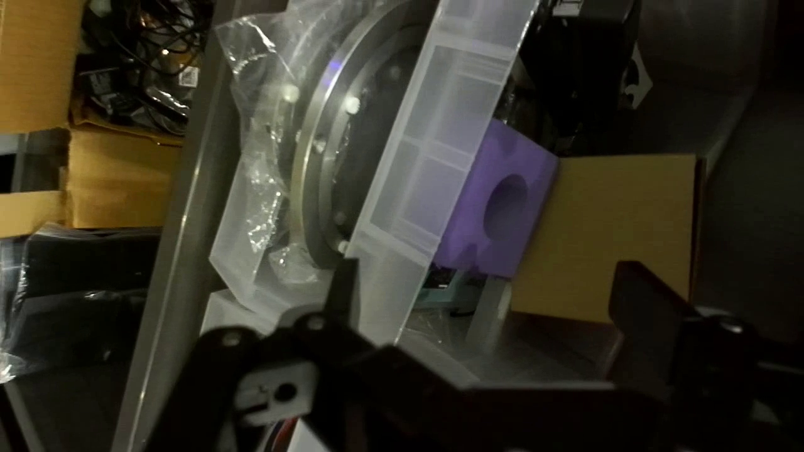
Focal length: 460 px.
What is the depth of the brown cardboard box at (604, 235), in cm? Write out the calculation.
Actual size ≈ 9.9 cm
Edges: (597, 323), (611, 156)
Size in the image = √((611 - 597)² + (323 - 156)²) = 168 px
Distance from the camera = focal length · actual size / size in the image = 460 · 9.9 / 168 = 27.1 cm
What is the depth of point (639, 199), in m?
0.26
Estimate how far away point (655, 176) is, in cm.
25.3
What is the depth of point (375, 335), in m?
0.23
